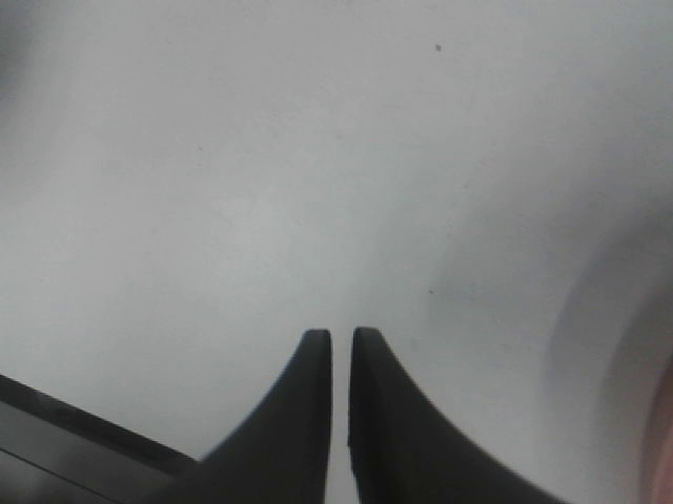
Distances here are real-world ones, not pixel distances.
Prompt: What's the as-the-crow-flies distance from the spot at x=104, y=97 to the spot at x=126, y=251? Roughly is fine.
Response: 72 millimetres

Prompt: What's the as-the-crow-flies distance from the spot at x=385, y=349 to the spot at x=652, y=305? Roughly is fine.
Response: 157 millimetres

Prompt: What's the as-the-crow-flies distance from the spot at x=456, y=402 to the spot at x=513, y=189? Roughly is fine.
Response: 94 millimetres

Prompt: Which would the camera see as farther away: the spot at x=104, y=97 or the spot at x=385, y=349?
Response: the spot at x=104, y=97

Prompt: Need depth of the spot at x=652, y=305 from the camera. Roughly is fine.
Response: 213 millimetres

Prompt: What's the range from the camera to the spot at x=456, y=402? Roughly is fine.
Response: 226 millimetres

